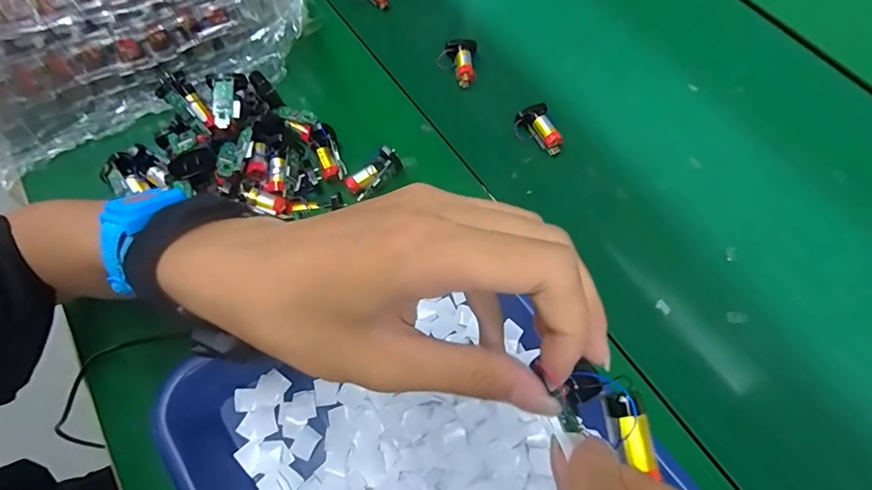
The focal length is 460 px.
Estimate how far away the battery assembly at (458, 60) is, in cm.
47.7
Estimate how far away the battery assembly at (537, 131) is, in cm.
43.8
